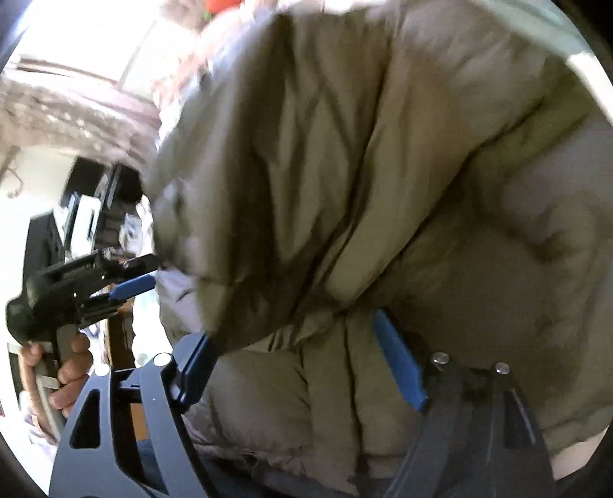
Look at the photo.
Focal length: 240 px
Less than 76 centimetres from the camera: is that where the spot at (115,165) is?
Nope.
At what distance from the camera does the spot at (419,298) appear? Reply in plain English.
The spot at (419,298) is at a depth of 13.2 centimetres.
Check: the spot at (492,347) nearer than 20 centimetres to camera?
Yep.
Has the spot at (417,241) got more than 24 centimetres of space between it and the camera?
Nope.
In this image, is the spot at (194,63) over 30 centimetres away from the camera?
Yep.
